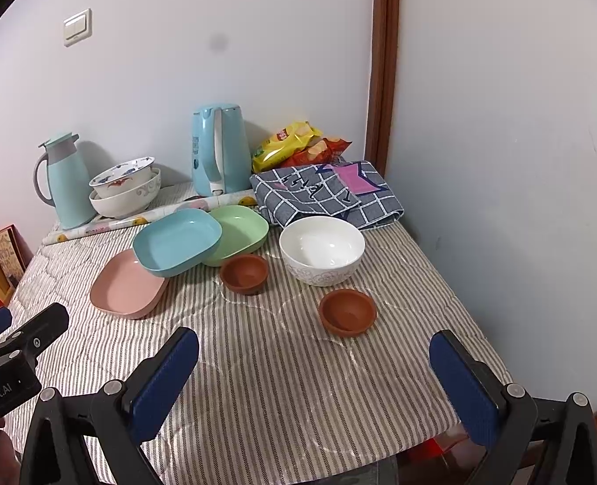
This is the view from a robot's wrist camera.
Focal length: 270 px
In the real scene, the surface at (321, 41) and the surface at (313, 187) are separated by 16.3 inches, point to point.
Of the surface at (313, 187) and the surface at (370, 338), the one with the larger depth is the surface at (313, 187).
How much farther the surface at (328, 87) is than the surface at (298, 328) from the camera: 12.1 inches.
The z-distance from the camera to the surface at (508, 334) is 14.5 inches.
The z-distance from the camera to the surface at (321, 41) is 22.0 inches.
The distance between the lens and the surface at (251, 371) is 11.2 inches.
